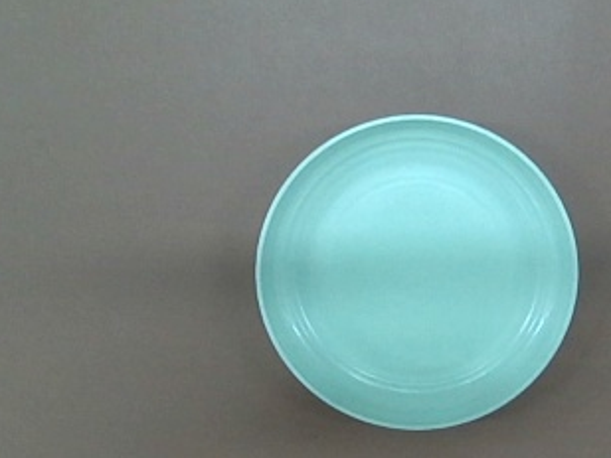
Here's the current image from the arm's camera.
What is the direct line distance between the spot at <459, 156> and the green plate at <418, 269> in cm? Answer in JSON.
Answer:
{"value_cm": 7.6}
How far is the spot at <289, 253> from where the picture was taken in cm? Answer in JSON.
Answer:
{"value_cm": 48.5}
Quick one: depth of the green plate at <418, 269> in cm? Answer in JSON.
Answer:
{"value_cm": 48.5}
